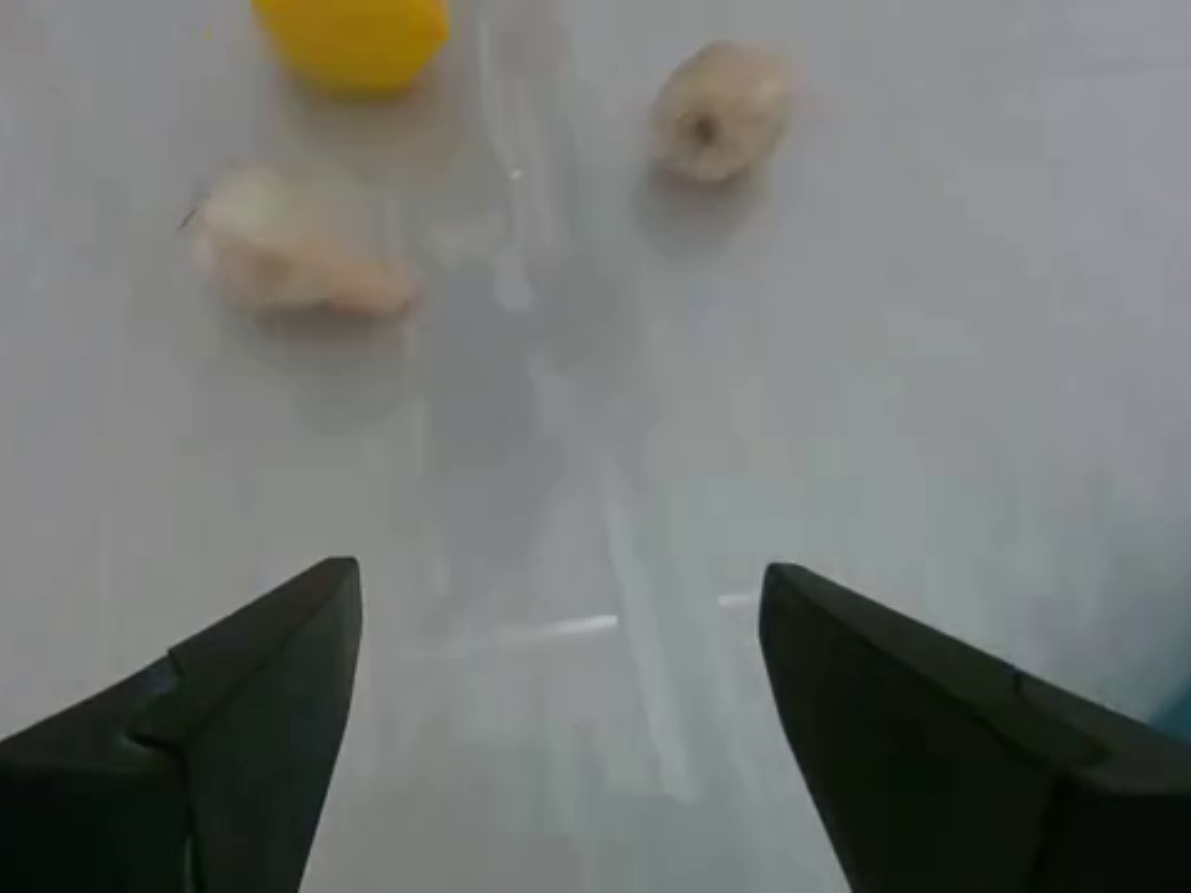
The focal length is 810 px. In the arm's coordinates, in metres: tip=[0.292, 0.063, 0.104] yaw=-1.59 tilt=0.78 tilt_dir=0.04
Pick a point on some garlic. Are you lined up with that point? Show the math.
Garlic: at (723, 107)
Spot straight below the gripper: (560, 694)
Error right in the image ≈ 0.052 m
Error up in the image ≈ 0.165 m
Image right, in the arm's axes = (cos(yaw), sin(yaw)) = (cos(-1.59), sin(-1.59)) = (-0.019, -1.000)
Image up, in the arm's axes = (-sin(yaw), cos(yaw)) = (1.000, -0.019)
Move = error right · image right + error up · image up = 0.052 · (-0.019, -1.000) + 0.165 · (1.000, -0.019) = (0.164, -0.055) m
Target = tip + move = (0.292, 0.063) + (0.164, -0.055) = (0.456, 0.008) m
Distance to move = √(0.164² + (-0.055)²) = 0.173 m
Lined up (within 0.02 m)? 0.173 ≥ 0.02, so no
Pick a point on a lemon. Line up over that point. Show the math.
Lemon: at (358, 45)
Spot straight below the gripper: (560, 694)
Error right in the image ≈ -0.062 m
Error up in the image ≈ 0.201 m
Image right, in the arm's axes = (cos(yaw), sin(yaw)) = (cos(-1.59), sin(-1.59)) = (-0.019, -1.000)
Image up, in the arm's axes = (-sin(yaw), cos(yaw)) = (1.000, -0.019)
Move = error right · image right + error up · image up = -0.062 · (-0.019, -1.000) + 0.201 · (1.000, -0.019) = (0.202, 0.058) m
Target = tip + move = (0.292, 0.063) + (0.202, 0.058) = (0.494, 0.121) m
Distance to move = √(0.202² + 0.058²) = 0.210 m
Lined up to begin with (within 0.02 m)? 0.210 ≥ 0.02, so no
